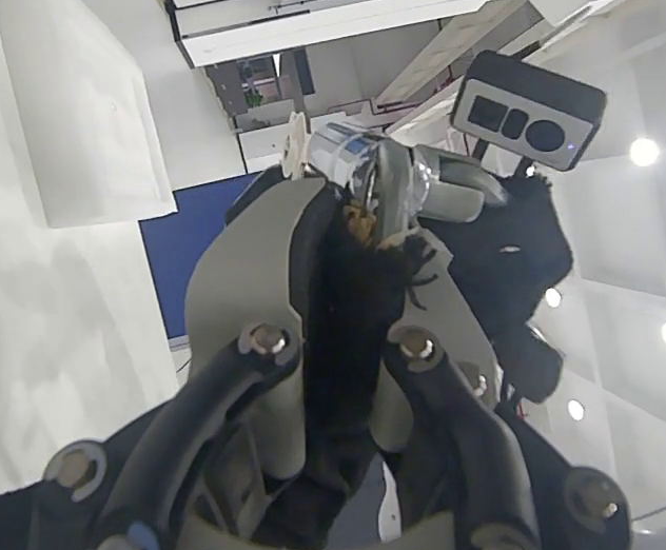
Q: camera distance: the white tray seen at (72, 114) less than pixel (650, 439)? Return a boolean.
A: True
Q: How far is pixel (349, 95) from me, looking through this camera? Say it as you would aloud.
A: Seven hundred twenty centimetres
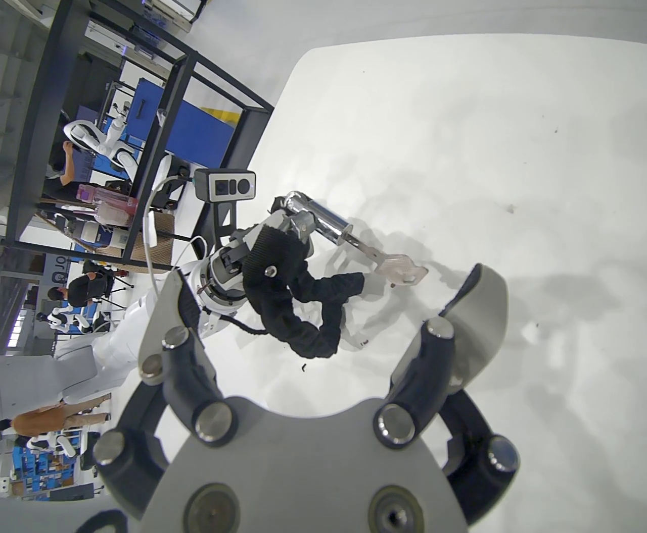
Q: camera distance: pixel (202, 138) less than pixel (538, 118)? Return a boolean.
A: False
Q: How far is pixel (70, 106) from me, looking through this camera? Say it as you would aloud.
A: Three hundred seventy-two centimetres
